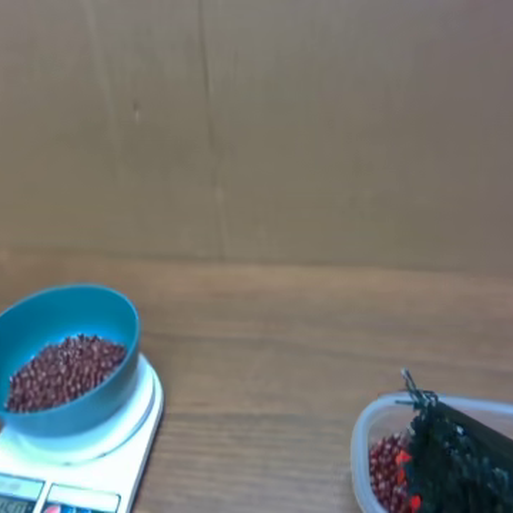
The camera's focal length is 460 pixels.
Relative to the gripper, how far over to the left or right is the scale seen at (67, 475)?
left 11.1 centimeters
Am I, at my fingertips, closer than 20 centimeters to the bowl seen at (86, 308)?
no
For the scale seen at (67, 475), give the up-or-down offset from the gripper's boresight in the wrist image.
down 27.7 centimeters
